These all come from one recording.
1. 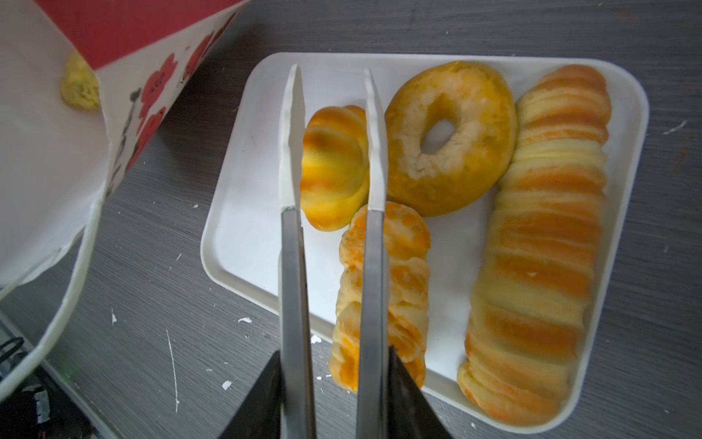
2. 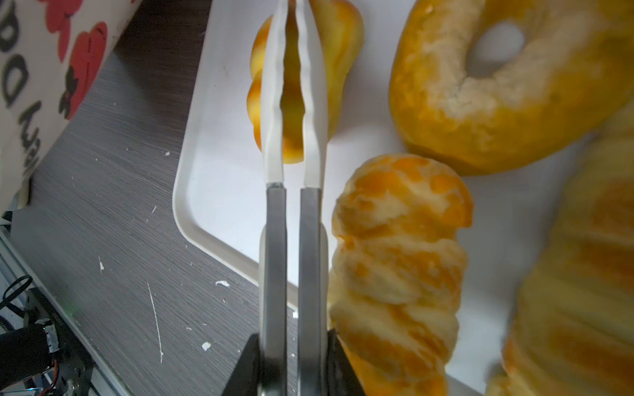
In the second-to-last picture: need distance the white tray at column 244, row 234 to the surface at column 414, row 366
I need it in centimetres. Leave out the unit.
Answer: 18.5
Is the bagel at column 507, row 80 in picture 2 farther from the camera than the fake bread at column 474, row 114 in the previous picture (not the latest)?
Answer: No
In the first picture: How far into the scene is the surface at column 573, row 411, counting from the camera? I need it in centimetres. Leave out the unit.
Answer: 14.7
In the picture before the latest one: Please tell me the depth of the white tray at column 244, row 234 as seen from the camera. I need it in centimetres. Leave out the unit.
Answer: 24.7
